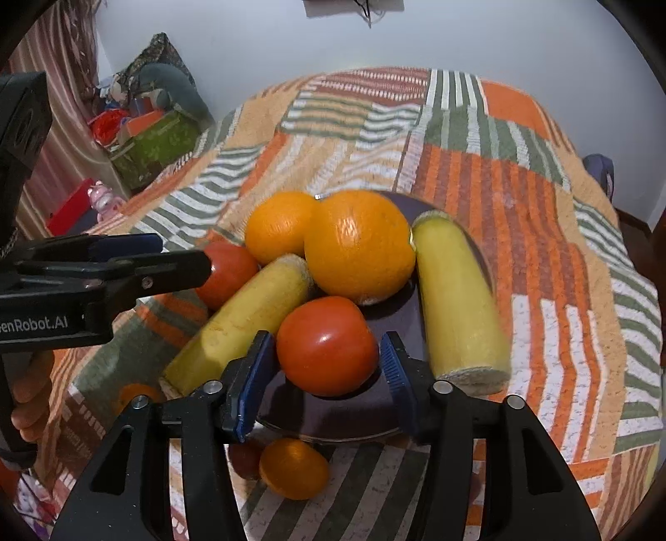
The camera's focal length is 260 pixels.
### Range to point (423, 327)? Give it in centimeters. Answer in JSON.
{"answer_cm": 14.3}

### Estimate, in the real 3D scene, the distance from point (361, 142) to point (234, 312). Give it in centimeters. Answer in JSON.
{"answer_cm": 27.5}

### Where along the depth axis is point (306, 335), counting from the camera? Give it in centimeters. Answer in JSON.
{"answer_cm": 10.8}

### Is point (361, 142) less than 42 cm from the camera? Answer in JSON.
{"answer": true}

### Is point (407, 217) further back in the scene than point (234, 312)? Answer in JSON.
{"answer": true}

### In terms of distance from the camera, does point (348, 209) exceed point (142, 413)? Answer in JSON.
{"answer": true}

